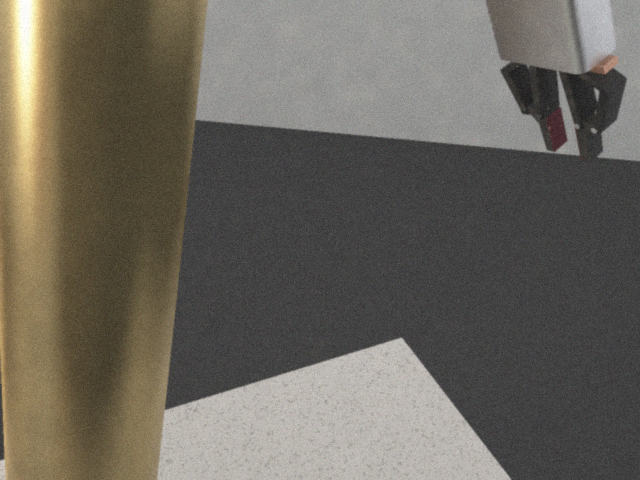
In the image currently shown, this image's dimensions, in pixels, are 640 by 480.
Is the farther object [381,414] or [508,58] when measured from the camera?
[381,414]

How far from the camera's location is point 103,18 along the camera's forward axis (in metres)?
0.235

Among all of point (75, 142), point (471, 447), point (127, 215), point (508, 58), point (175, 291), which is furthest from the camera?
point (471, 447)

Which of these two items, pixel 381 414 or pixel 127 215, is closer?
pixel 127 215

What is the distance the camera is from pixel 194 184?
2756 millimetres

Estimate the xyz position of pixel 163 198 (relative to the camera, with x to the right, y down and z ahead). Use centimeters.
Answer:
(-6.3, -1.7, 28.4)

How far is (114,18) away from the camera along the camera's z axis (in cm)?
23.6

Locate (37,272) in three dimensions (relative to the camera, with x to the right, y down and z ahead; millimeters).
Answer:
(-113, 13, 282)

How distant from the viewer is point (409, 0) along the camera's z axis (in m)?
2.772

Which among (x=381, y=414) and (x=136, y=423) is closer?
(x=136, y=423)

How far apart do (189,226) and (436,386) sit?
1818 mm

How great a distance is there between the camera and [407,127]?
10.129 feet

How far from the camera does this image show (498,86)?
2.924 m

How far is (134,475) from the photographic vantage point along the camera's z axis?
1.170 ft

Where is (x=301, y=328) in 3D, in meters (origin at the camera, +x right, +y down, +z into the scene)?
(-0.055, 0.265, 2.113)

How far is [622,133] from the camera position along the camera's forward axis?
2.969 meters

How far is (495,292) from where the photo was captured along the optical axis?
2280 millimetres

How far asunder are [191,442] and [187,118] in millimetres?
542

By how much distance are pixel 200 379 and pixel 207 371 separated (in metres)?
0.034

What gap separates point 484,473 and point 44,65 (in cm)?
62.9

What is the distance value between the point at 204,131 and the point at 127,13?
9.661ft

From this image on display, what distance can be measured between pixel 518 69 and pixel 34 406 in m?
0.426

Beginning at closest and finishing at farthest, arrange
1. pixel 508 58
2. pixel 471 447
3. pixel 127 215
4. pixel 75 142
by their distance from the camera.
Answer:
pixel 75 142
pixel 127 215
pixel 508 58
pixel 471 447
